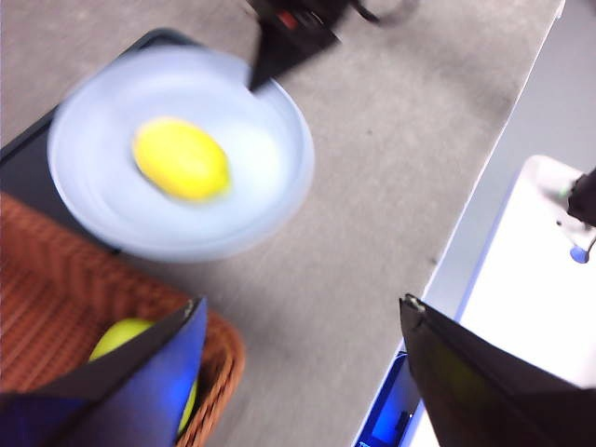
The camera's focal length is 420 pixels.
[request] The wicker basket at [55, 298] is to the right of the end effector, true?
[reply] No.
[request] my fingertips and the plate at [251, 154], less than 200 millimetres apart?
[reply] No.
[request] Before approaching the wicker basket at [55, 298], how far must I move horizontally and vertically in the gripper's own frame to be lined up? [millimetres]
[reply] Left: 206 millimetres and down: 109 millimetres.
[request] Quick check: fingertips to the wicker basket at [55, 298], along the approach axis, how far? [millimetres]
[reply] Around 192 millimetres.
